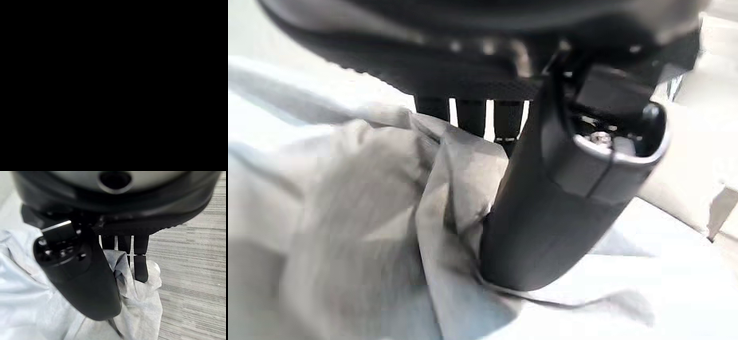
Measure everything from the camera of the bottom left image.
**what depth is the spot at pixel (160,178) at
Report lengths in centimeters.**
~4.4 centimeters

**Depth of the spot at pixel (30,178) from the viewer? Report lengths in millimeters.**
~44 millimeters

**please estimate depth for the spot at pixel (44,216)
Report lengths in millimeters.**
~54 millimeters

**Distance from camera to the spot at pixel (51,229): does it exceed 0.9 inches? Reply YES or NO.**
YES

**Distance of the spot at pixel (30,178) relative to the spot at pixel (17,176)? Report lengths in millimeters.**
~7 millimeters

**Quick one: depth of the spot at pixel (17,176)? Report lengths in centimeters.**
~4.5 centimeters

